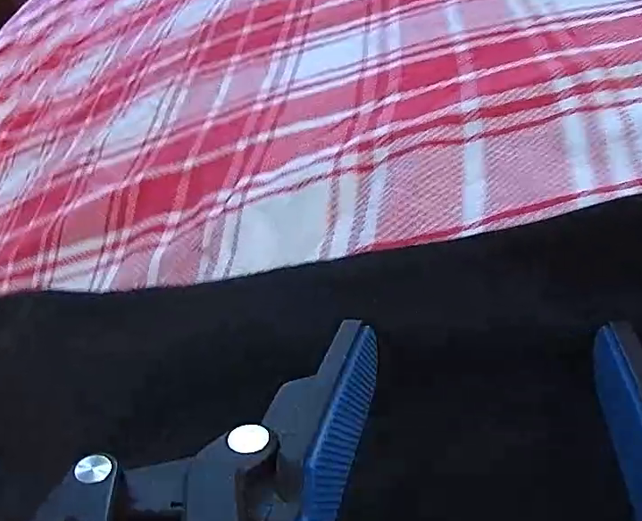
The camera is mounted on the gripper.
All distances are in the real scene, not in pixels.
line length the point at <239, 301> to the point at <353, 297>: 49 mm
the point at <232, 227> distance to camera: 247 mm
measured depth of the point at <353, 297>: 169 mm
